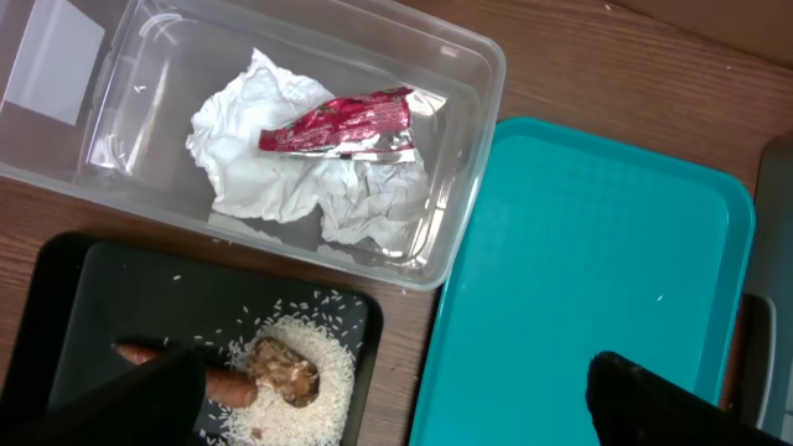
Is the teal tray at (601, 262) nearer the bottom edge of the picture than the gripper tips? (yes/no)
no
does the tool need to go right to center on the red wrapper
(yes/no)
no
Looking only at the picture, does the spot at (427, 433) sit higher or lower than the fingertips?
lower
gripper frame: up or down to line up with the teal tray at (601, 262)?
down
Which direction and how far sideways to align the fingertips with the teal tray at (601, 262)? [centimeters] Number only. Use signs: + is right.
+20.6
